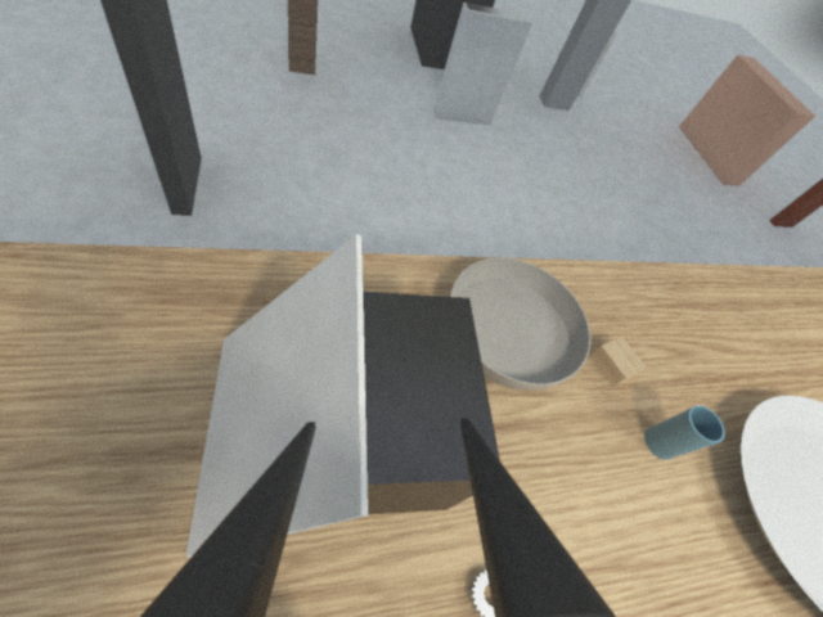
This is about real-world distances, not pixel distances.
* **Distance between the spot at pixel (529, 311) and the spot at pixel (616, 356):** 9.5 cm
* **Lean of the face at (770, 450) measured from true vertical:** 90°
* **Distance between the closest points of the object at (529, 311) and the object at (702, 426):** 8.7 cm
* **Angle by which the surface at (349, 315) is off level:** 56°
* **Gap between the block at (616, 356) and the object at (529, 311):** 1.9 cm
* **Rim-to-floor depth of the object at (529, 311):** 2.6 cm
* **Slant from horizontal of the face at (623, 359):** 1°
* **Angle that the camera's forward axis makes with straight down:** 36°
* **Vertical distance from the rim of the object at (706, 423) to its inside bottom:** 5.3 cm
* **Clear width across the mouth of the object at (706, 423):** 2.9 cm
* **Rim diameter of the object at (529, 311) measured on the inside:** 14.2 cm
